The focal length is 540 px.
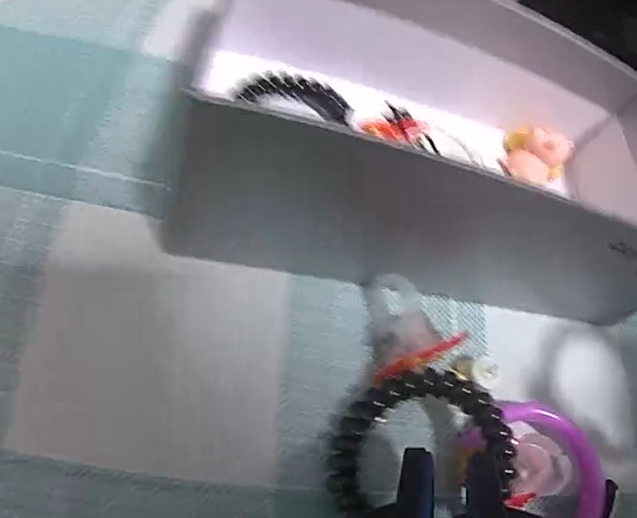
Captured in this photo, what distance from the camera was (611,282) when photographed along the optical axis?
0.168 meters

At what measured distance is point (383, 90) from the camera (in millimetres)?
218

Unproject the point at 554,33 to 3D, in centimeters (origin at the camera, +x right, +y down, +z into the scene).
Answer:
(8.8, -9.4, 18.6)

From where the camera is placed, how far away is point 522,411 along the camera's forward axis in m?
0.151

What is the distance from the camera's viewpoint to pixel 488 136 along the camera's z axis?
0.232 metres

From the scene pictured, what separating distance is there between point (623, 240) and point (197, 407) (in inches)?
5.25

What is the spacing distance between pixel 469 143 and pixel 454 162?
111 millimetres

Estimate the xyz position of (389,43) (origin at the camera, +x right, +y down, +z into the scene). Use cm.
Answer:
(2.4, -8.6, 19.9)

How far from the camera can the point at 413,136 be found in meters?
0.196

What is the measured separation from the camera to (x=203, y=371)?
143 mm

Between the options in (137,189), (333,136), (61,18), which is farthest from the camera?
(61,18)

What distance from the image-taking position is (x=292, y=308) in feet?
0.528

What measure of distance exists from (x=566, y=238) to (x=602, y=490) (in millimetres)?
82

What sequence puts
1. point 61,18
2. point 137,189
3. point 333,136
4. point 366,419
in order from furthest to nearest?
point 61,18, point 137,189, point 366,419, point 333,136

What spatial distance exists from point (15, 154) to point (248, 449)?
0.120 m

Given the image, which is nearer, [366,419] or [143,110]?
[366,419]

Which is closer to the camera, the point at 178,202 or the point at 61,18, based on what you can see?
the point at 178,202

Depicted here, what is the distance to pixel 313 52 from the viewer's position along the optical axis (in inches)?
7.98

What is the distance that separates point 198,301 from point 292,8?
11.2 centimetres

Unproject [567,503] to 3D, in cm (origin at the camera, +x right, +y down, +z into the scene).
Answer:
(8.1, 8.2, 15.2)

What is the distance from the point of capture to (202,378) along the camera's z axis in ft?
0.464

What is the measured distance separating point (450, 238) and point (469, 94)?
0.325 ft
